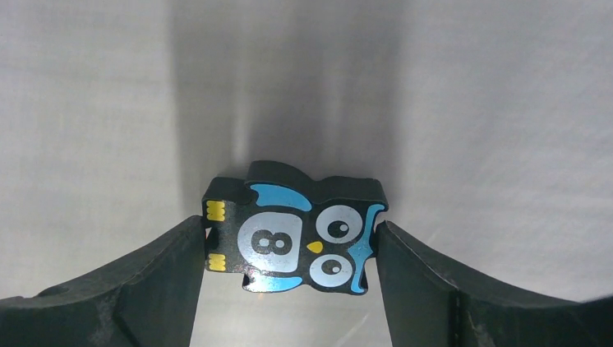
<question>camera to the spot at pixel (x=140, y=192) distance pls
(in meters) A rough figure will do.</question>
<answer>~0.15 meters.</answer>
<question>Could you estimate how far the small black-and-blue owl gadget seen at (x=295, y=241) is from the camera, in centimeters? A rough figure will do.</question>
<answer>~13 centimeters.</answer>
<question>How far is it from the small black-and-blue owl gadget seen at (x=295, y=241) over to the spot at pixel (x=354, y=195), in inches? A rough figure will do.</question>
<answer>~1 inch.</answer>
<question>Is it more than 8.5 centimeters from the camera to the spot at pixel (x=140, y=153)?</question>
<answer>Yes.</answer>
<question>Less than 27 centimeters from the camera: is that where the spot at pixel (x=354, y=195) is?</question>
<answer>Yes.</answer>
